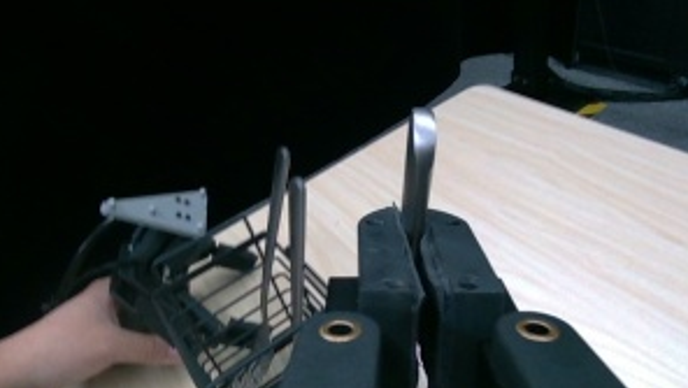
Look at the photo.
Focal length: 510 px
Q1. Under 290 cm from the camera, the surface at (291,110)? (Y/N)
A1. Y.

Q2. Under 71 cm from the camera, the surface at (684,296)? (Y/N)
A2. Y.

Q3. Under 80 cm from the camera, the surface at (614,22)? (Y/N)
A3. N.

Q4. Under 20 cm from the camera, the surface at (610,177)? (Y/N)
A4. N.

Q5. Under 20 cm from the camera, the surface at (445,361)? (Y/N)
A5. Y.

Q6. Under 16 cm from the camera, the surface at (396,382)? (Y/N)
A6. Y.

